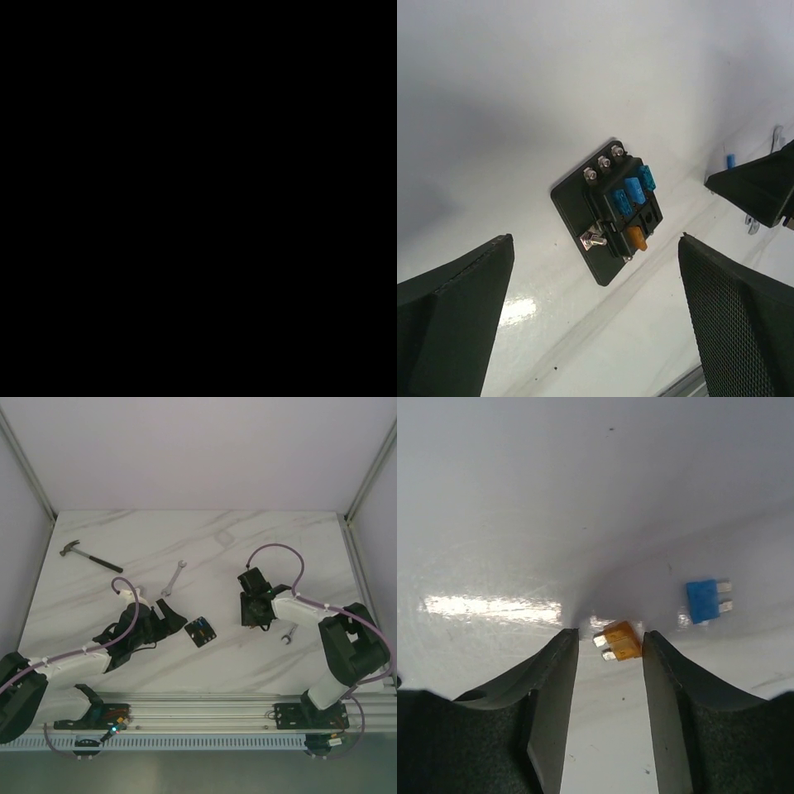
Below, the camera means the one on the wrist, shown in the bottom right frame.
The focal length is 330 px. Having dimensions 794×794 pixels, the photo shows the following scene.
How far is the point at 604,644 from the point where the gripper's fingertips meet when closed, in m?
0.005

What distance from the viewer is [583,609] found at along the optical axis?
0.476 ft

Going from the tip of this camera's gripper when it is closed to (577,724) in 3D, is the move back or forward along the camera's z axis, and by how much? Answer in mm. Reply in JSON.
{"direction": "forward", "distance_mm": 31}

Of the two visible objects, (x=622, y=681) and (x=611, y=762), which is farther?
(x=611, y=762)

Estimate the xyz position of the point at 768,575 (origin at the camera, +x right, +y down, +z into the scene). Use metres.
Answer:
(0.070, -0.008, 0.127)

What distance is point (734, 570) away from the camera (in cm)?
12.8

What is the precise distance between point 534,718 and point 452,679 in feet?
0.409

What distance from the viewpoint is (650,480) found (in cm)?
11.7

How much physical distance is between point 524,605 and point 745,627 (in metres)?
0.099

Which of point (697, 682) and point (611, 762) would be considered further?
point (611, 762)

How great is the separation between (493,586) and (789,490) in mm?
123

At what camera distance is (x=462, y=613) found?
0.153 metres

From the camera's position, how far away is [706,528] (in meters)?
0.122

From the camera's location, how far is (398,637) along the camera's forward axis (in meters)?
0.164

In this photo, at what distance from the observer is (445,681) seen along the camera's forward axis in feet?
0.572

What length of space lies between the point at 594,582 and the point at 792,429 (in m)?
0.090

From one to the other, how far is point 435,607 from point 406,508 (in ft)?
0.148

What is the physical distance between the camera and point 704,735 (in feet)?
0.170

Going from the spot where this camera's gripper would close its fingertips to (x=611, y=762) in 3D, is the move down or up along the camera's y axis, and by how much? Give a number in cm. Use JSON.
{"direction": "down", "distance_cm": 8.1}

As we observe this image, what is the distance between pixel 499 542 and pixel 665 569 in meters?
0.069

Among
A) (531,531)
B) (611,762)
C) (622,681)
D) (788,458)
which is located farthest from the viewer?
(611,762)

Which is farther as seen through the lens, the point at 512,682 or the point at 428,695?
the point at 512,682

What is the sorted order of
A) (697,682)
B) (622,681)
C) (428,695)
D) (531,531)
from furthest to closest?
(622,681), (531,531), (697,682), (428,695)

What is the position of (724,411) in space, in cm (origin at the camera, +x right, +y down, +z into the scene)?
(4.3, -6.1, 10.4)

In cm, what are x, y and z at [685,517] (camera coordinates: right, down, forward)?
(3.4, -3.0, 12.1)

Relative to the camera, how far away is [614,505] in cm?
12.2

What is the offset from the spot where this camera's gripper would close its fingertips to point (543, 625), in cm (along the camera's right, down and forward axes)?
(-2.7, -0.5, 0.2)
